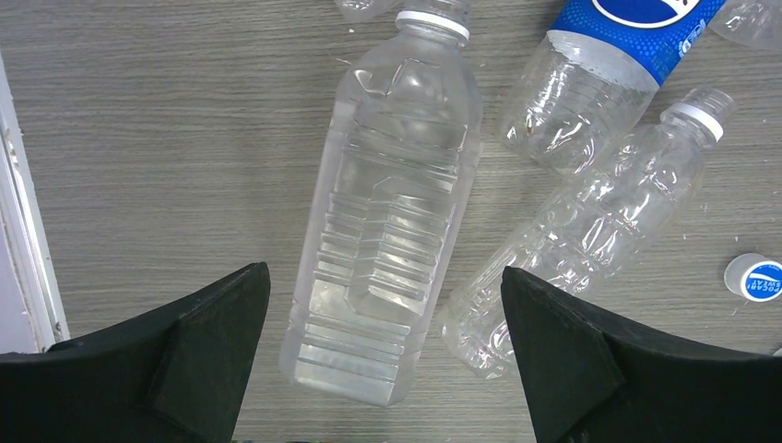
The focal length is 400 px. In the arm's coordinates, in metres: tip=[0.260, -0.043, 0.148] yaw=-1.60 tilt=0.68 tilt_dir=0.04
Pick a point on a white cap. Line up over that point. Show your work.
White cap: at (753, 272)
Spot straight below the gripper: (390, 236)
Gap right in the picture ≈ 0.238 m
Gap up in the picture ≈ -0.035 m
Picture right, in the arm's axes = (cos(yaw), sin(yaw)) = (cos(-1.60), sin(-1.60)) = (-0.029, -1.000)
Picture up, in the arm's axes = (-sin(yaw), cos(yaw)) = (1.000, -0.029)
Move = gap right * picture right + gap up * picture up = 0.238 * (-0.029, -1.000) + (-0.035) * (1.000, -0.029) = (-0.042, -0.237) m
Target = tip + move = (0.260, -0.043) + (-0.042, -0.237) = (0.218, -0.280) m
Distance to move = sqrt((-0.042)^2 + (-0.237)^2) = 0.241 m
Lined up before the move (within 0.02 m)? 0.241 >= 0.02, so no
